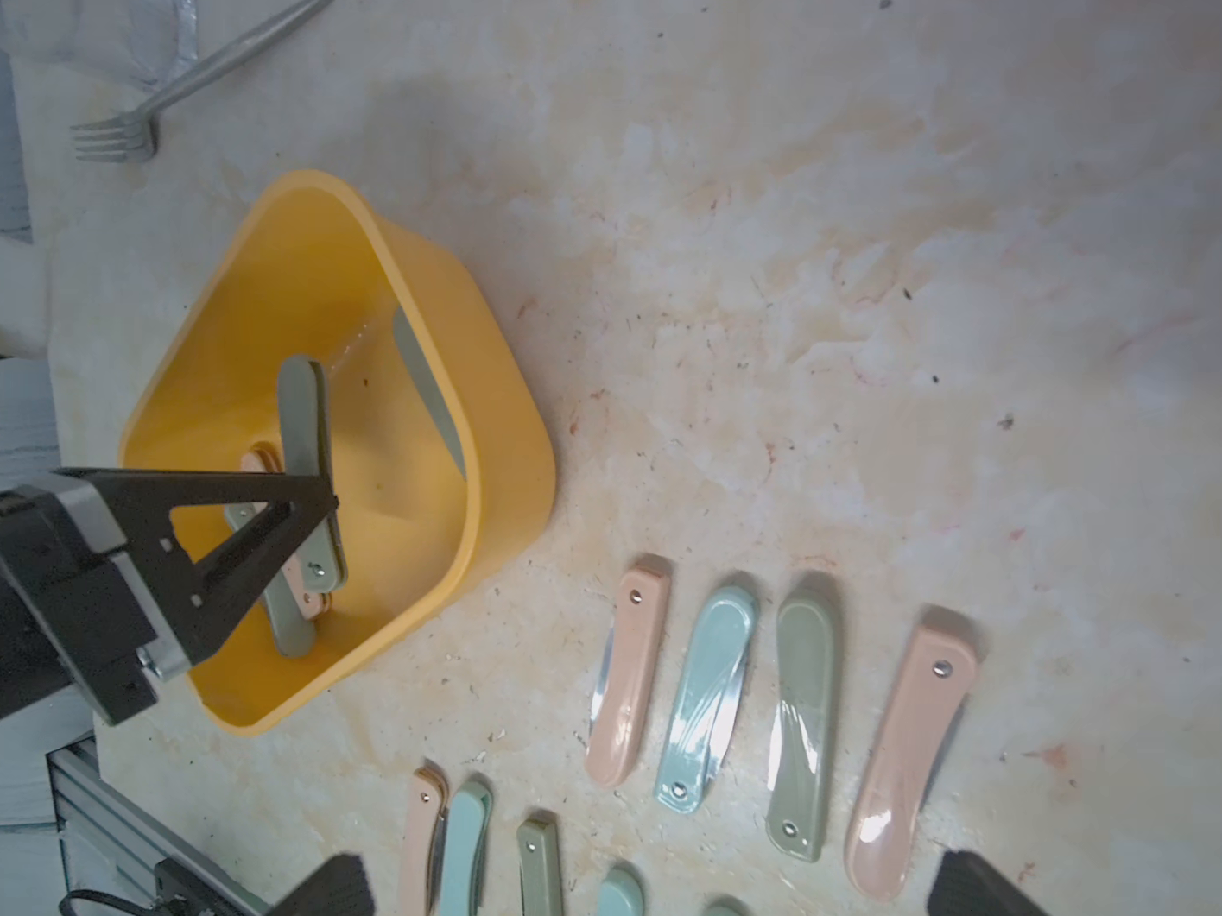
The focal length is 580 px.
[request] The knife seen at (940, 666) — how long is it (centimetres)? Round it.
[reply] Approx. 10 cm.
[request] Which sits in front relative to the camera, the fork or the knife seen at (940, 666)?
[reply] The knife.
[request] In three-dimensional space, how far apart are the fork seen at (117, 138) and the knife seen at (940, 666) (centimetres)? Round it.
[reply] Approx. 54 cm.
